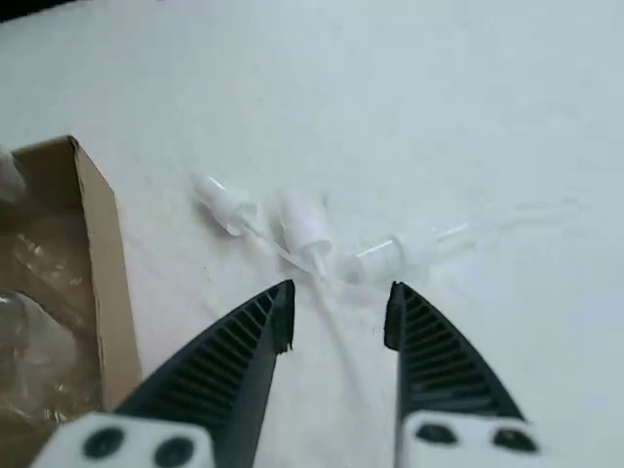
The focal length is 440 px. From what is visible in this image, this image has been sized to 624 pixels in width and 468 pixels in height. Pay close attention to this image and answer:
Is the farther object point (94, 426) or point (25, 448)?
point (25, 448)

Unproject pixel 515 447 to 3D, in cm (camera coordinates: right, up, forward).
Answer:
(3.4, -3.6, 7.2)

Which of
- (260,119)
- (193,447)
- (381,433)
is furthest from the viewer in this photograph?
(260,119)

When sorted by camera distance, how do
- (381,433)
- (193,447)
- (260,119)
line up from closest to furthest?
(193,447)
(381,433)
(260,119)

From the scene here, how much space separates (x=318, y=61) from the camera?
13.05 inches

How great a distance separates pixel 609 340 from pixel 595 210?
0.077m

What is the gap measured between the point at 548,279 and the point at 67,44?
1.286 feet

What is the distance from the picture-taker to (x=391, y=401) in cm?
21.2

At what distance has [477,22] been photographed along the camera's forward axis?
0.341 metres

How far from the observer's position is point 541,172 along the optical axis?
27.1 centimetres

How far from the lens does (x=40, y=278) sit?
0.254 m

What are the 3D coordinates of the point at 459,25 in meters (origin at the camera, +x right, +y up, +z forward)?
(0.117, 0.156, 0.341)

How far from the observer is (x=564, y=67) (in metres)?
0.312

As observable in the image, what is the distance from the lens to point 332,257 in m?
0.251

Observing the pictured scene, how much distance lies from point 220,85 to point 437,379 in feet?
0.934

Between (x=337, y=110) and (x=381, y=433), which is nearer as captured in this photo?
(x=381, y=433)

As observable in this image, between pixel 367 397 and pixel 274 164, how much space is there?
151mm

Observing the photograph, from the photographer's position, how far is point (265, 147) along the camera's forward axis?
29.2cm

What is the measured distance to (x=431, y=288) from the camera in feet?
0.786

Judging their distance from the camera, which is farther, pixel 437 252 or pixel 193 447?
pixel 437 252

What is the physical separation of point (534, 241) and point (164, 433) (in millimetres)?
232

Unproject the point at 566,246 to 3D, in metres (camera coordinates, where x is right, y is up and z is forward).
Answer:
(0.144, -0.009, 0.246)
